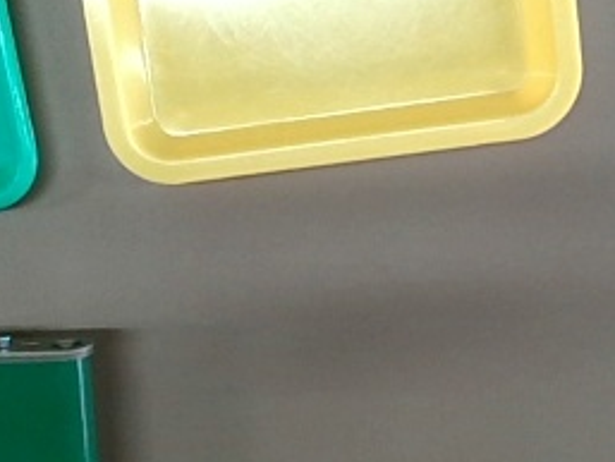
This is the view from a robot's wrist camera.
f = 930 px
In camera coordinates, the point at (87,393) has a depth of 0.51 m.
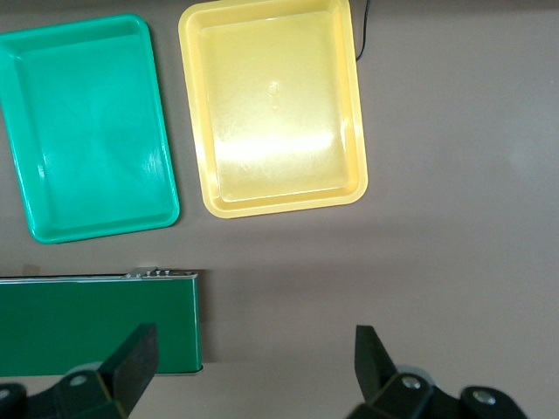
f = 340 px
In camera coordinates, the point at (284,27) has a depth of 0.54 m.
